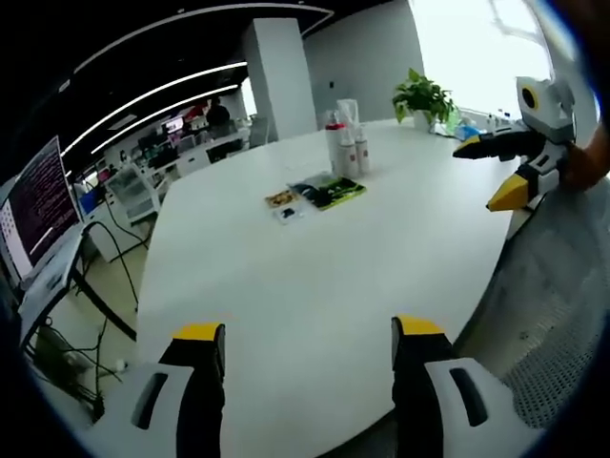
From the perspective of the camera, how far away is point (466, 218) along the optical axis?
27.0cm

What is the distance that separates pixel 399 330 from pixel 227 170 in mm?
831

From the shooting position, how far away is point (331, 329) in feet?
0.585

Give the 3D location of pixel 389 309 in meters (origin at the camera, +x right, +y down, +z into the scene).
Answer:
(0.082, 0.082, 0.183)

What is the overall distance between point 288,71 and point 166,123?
3.560 meters

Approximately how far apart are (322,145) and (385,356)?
2.587 ft

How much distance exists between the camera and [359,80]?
8.111 feet

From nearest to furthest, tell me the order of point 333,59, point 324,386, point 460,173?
point 324,386, point 460,173, point 333,59

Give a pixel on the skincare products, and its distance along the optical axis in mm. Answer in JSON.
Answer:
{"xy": [344, 143], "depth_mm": 412}

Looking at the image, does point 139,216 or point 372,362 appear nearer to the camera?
point 372,362

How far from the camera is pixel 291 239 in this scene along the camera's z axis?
309mm

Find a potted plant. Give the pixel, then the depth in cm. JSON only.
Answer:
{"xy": [422, 97], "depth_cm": 79.6}

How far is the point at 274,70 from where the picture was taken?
222.5 cm

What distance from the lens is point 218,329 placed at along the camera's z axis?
8.7 centimetres

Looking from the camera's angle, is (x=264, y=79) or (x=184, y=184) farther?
(x=264, y=79)

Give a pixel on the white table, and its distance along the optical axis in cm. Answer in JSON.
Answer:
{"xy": [287, 287], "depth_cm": 23.2}

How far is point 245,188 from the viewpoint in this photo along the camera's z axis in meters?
0.532

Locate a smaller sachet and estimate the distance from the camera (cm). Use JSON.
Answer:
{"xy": [282, 200], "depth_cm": 42.0}

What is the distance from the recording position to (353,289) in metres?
0.214

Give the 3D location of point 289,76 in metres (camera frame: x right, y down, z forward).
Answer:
(-0.285, -2.248, 2.366)

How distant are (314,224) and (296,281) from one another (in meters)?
0.118
